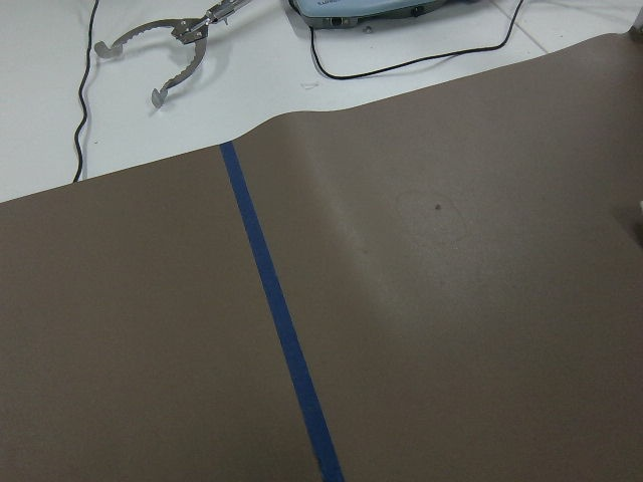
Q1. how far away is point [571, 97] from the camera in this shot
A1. 36.8cm

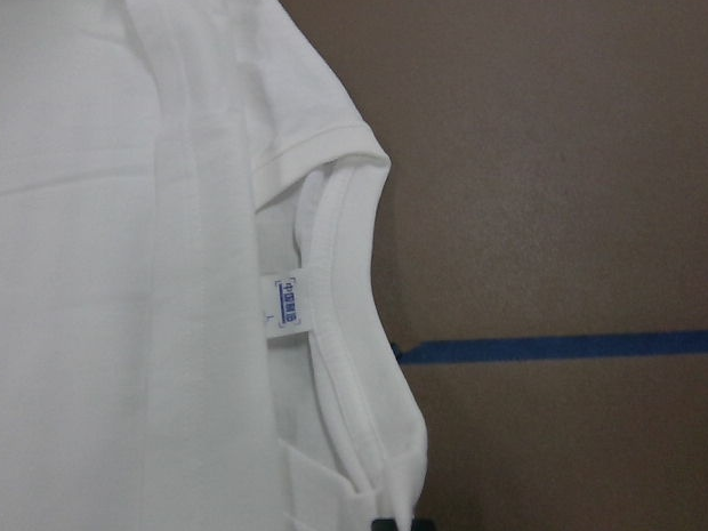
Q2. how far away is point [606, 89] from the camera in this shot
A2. 28.5cm

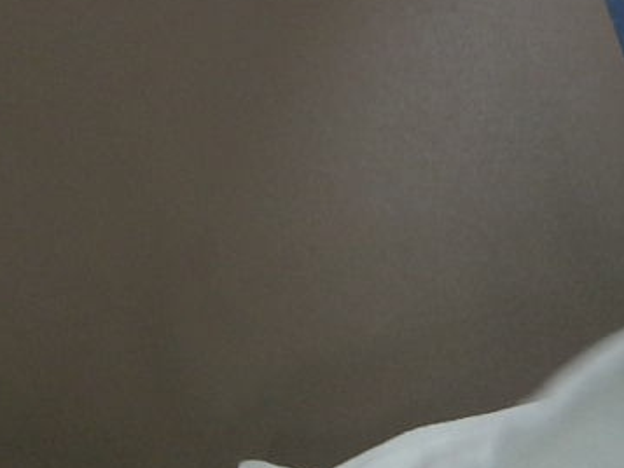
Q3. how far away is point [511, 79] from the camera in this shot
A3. 30.0cm

